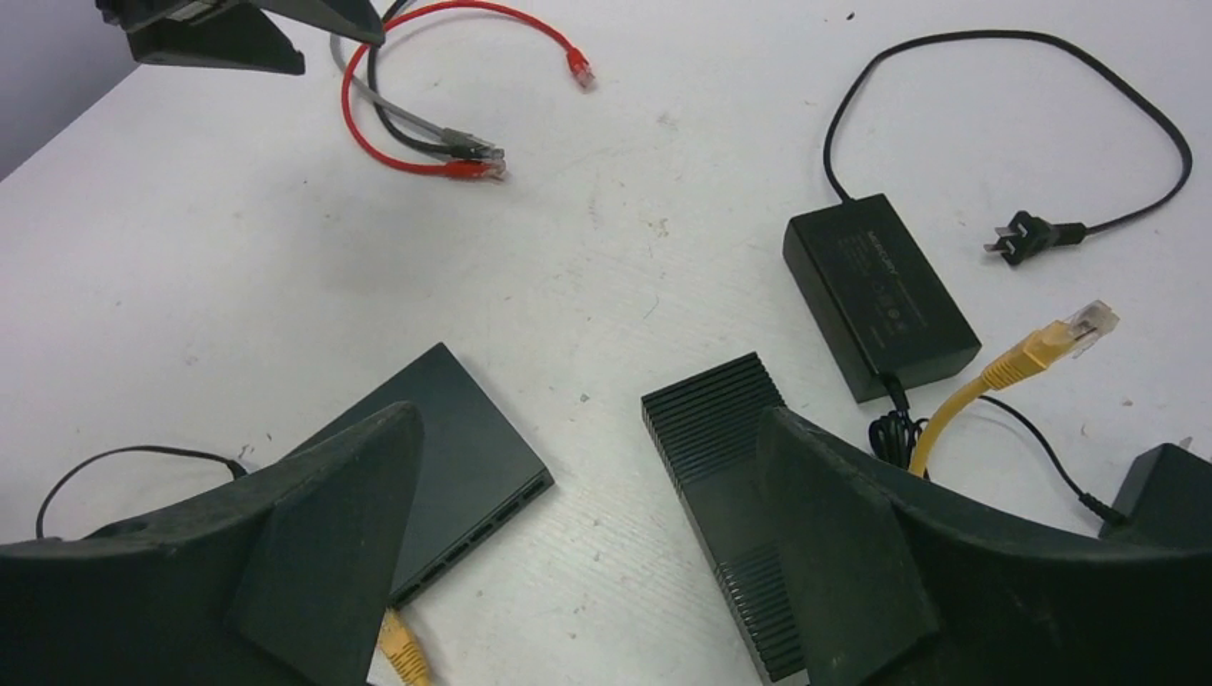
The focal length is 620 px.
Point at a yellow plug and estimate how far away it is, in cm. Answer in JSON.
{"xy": [1062, 339], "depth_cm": 18.5}
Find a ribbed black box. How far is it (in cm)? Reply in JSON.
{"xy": [701, 413], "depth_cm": 30.8}
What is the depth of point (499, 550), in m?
0.313
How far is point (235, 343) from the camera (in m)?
0.395
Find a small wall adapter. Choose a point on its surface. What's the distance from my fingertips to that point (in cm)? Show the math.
Where the fingertips would meet: pixel (588, 418), depth ≈ 14.9 cm
Small wall adapter: pixel (889, 320), depth ≈ 31.1 cm
Forward = object depth − fingertip depth = 31.1 − 14.9 = 16.2 cm
Right of the fingertips ≈ 14.8 cm
Down from the fingertips ≈ -2.9 cm
Distance = √(forward² + right² + down²) = √(16.2² + 14.8² + (-2.9)²) = 22.1 cm
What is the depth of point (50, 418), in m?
0.383
